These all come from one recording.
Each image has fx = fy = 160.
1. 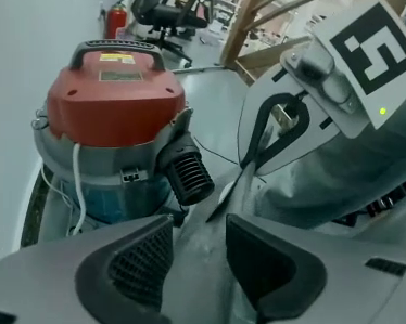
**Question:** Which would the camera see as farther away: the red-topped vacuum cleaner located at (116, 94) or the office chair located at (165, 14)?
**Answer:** office chair

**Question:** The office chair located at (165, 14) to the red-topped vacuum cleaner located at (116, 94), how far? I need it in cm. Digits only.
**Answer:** 130.6

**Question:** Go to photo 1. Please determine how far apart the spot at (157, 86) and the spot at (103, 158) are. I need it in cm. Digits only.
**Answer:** 13.0

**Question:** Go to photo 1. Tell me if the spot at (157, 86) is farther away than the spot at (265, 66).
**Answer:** nope

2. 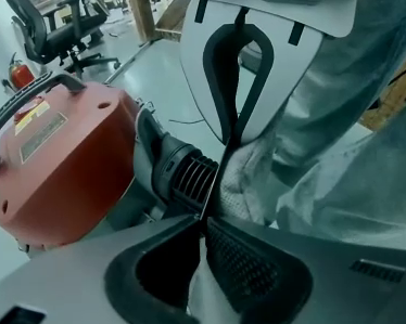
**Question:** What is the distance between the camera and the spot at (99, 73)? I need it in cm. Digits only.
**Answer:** 109.8

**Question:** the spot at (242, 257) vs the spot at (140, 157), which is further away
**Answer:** spot at (140, 157)

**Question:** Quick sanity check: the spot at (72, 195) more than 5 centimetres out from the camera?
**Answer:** yep

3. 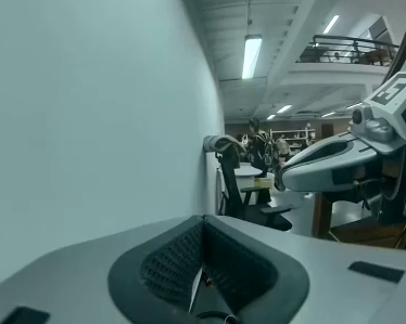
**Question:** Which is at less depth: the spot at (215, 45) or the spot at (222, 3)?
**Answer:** spot at (222, 3)

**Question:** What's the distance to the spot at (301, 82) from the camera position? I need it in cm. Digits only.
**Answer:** 287.5

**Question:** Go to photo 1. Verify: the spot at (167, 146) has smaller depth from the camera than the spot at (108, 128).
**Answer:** nope

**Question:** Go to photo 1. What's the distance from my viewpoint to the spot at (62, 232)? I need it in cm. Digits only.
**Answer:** 40.7

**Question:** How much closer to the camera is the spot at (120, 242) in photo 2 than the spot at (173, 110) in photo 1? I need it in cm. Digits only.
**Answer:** 15.8

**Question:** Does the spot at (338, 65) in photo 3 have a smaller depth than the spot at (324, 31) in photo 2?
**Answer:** nope

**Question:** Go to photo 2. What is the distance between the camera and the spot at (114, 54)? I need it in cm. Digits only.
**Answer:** 130.7

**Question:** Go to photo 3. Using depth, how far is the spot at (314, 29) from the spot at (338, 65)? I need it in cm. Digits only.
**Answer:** 209.7

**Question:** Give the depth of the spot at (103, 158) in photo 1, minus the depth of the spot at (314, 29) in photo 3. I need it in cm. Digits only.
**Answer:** -112.5

